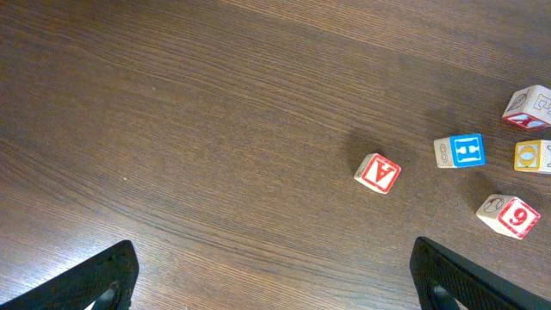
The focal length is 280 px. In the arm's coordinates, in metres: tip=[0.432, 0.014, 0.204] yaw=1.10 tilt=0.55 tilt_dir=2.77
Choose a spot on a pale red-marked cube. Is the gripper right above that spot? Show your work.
Pale red-marked cube: at (529, 107)
Where the gripper would land: (285, 204)
Error right in the picture ≈ 0.235 m
Error up in the picture ≈ 0.100 m
Picture right, in the arm's axes = (cos(yaw), sin(yaw)) = (cos(1.10), sin(1.10)) = (0.454, 0.891)
Picture up, in the arm's axes = (-sin(yaw), cos(yaw)) = (-0.891, 0.454)
Move = error right * picture right + error up * picture up = 0.235 * (0.454, 0.891) + 0.100 * (-0.891, 0.454) = (0.018, 0.255) m
New position = tip + move = (0.432, 0.014) + (0.018, 0.255) = (0.450, 0.269) m
Distance to move = sqrt(0.018^2 + 0.255^2) = 0.256 m
Lined up (within 0.02 m)? 0.256 >= 0.02, so no
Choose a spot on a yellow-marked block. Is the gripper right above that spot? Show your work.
Yellow-marked block: at (532, 155)
Where the gripper would land: (285, 204)
Error right in the picture ≈ 0.242 m
Error up in the picture ≈ 0.054 m
Picture right, in the arm's axes = (cos(yaw), sin(yaw)) = (cos(1.10), sin(1.10)) = (0.454, 0.891)
Picture up, in the arm's axes = (-sin(yaw), cos(yaw)) = (-0.891, 0.454)
Move = error right * picture right + error up * picture up = 0.242 * (0.454, 0.891) + 0.054 * (-0.891, 0.454) = (0.062, 0.240) m
New position = tip + move = (0.432, 0.014) + (0.062, 0.240) = (0.494, 0.254) m
Distance to move = sqrt(0.062^2 + 0.240^2) = 0.248 m
Lined up (within 0.02 m)? 0.248 >= 0.02, so no
